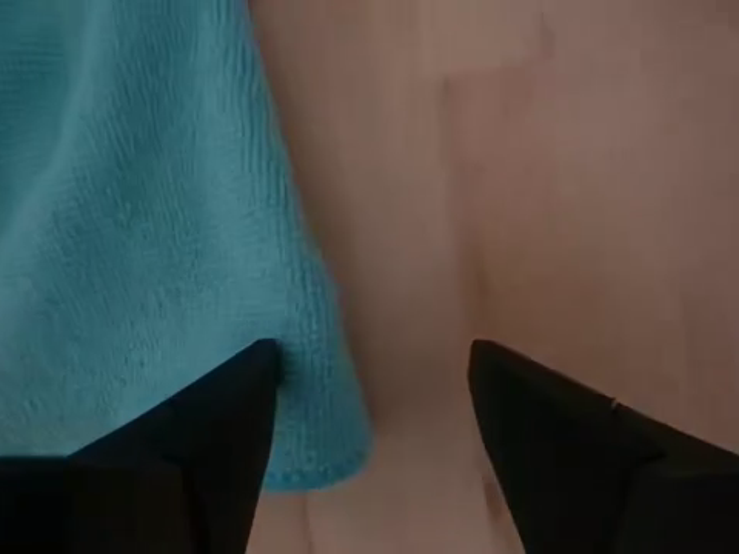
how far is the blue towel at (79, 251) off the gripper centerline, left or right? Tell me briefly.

That's 76 millimeters left.

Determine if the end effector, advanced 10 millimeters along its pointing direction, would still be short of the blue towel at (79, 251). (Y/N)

Y

